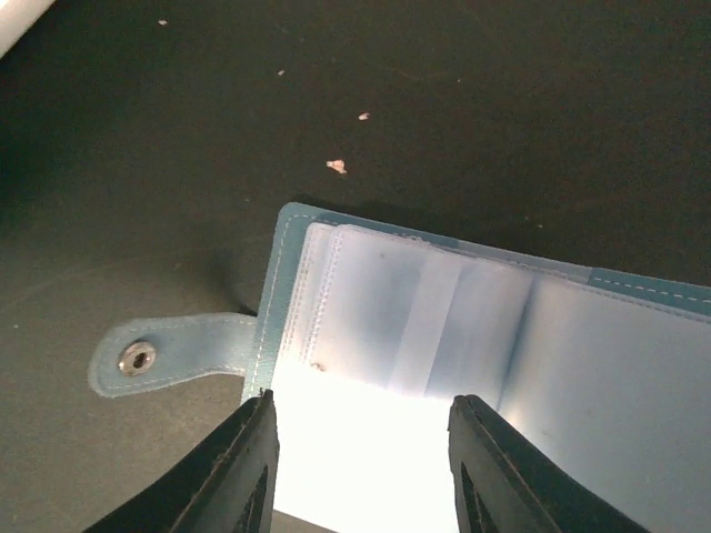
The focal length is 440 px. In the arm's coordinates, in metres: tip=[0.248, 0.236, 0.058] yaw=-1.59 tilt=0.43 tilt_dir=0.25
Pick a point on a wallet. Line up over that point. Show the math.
Wallet: pixel (389, 321)
Spot straight below the gripper: (377, 374)
Gap right in the image ~ 0.004 m
Gap up in the image ~ 0.016 m
Image right, in the arm's axes = (cos(yaw), sin(yaw)) = (cos(-1.59), sin(-1.59)) = (-0.019, -1.000)
Image up, in the arm's axes = (-sin(yaw), cos(yaw)) = (1.000, -0.019)
Move = gap right * image right + gap up * image up = 0.004 * (-0.019, -1.000) + 0.016 * (1.000, -0.019) = (0.016, -0.004) m
New position = tip + move = (0.248, 0.236) + (0.016, -0.004) = (0.264, 0.232) m
Length of the move = sqrt(0.016**2 + (-0.004)**2) = 0.016 m
Lined up already (within 0.02 m)? 0.016 < 0.02, so yes
